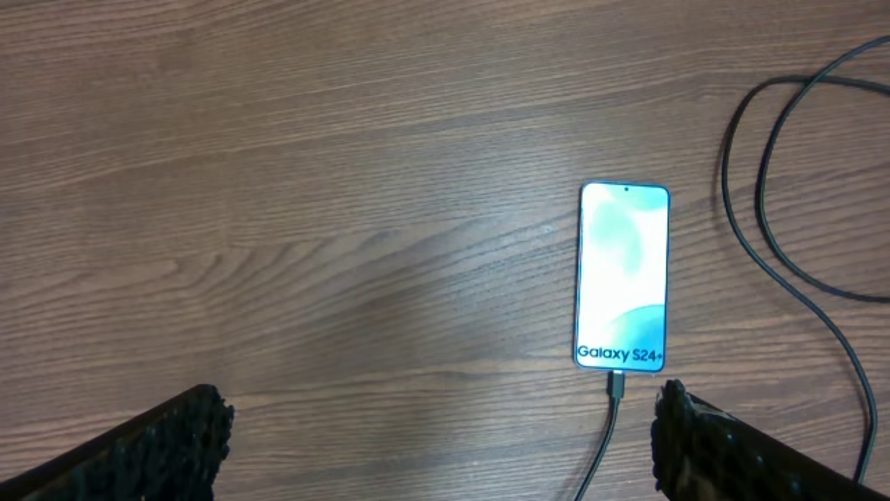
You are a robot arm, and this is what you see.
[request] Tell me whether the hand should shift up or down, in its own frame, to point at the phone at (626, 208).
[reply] Down.
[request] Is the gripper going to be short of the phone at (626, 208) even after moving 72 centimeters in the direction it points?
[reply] No.
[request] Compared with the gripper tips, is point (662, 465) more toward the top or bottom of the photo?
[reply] Bottom.
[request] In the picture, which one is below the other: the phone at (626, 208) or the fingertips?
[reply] The fingertips.
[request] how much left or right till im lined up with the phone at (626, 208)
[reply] 154 millimeters to the right.
